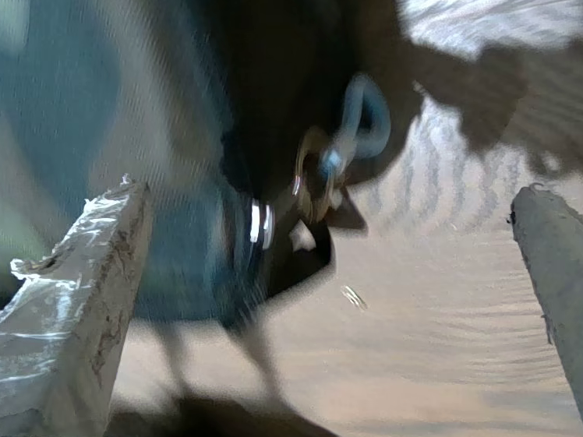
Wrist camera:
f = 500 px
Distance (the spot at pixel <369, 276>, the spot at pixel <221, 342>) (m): 0.167
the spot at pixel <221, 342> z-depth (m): 0.465
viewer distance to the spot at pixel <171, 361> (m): 0.501
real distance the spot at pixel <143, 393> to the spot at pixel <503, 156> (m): 0.441
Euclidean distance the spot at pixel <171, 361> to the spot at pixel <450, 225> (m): 0.313
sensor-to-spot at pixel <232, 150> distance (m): 0.171
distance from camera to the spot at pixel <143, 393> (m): 0.544
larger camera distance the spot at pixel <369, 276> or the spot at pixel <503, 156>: spot at pixel <369, 276>
